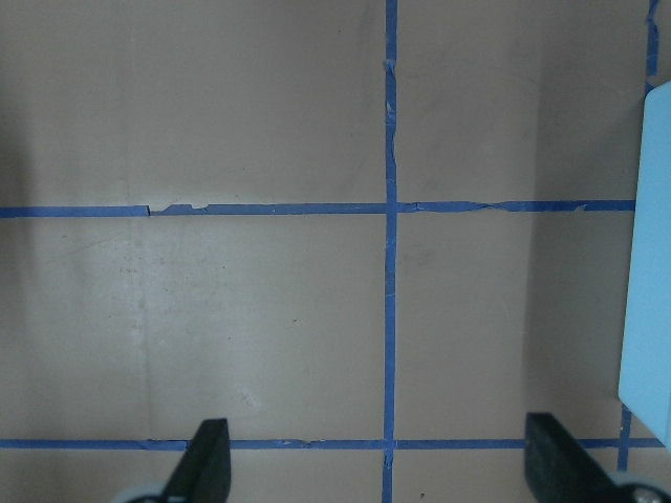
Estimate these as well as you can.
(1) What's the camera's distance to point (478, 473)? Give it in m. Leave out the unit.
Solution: 0.499
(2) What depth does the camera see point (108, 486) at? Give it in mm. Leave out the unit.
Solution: 508
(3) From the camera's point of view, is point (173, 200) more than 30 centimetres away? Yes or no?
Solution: Yes
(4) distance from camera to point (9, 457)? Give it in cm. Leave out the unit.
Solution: 50.5
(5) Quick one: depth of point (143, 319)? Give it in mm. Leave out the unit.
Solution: 481
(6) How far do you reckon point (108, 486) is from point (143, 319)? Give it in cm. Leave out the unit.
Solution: 18.8
